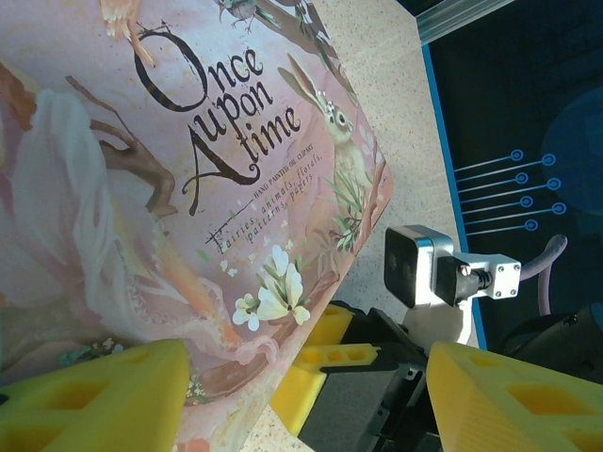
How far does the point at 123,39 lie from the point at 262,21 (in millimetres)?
68

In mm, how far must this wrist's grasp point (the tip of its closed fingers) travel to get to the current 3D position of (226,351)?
36

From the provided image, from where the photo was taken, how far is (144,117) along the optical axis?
108mm

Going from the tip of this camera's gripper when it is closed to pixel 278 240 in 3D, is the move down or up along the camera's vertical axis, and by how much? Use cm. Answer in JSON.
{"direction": "up", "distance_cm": 2.8}

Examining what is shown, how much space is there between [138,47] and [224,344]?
9.5 centimetres

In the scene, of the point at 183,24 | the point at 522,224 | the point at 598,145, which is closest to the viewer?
the point at 183,24

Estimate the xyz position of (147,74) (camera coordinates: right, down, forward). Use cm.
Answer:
(-4.7, -4.6, 11.0)

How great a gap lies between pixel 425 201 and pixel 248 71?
394 millimetres

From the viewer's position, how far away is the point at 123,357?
0.256 ft

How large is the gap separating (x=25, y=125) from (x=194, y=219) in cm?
4.9

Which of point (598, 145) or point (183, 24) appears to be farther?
point (598, 145)

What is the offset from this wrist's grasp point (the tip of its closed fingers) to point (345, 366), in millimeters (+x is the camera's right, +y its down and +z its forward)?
(19, 33, 80)

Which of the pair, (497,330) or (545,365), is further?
(497,330)

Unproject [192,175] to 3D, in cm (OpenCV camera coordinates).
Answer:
(-3.5, -1.6, 11.8)

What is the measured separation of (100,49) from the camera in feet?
0.331

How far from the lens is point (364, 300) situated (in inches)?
13.25

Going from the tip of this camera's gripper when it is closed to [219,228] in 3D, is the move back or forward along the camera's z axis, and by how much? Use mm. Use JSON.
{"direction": "forward", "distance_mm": 31}

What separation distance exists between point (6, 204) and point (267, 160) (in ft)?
0.278

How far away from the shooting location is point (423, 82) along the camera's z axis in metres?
0.565

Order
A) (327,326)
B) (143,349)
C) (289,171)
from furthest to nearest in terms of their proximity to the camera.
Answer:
(327,326)
(289,171)
(143,349)

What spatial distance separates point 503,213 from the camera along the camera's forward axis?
584 mm

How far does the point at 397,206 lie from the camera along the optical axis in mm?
420

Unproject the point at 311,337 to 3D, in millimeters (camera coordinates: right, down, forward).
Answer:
(6, 68, 221)

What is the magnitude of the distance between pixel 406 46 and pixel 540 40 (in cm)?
20.3

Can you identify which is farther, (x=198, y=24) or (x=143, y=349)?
(x=198, y=24)

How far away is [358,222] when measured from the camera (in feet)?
0.621

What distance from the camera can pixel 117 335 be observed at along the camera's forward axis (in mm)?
94
